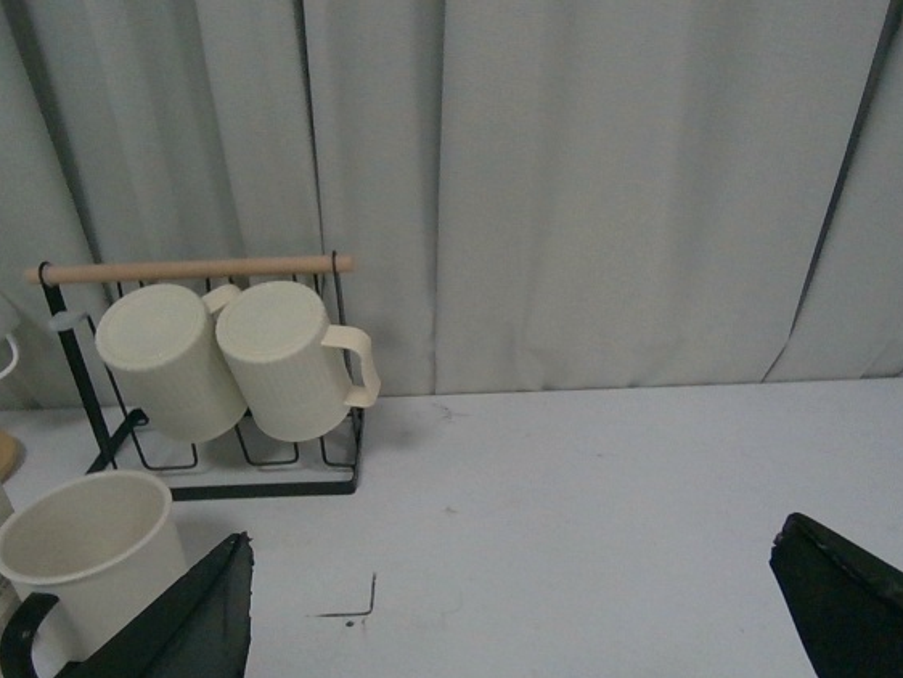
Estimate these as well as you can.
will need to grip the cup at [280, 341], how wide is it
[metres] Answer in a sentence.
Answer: The real-world width of the cup at [280, 341] is close to 0.089 metres.
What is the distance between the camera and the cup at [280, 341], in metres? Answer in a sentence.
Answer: The cup at [280, 341] appears at a camera distance of 0.422 metres.
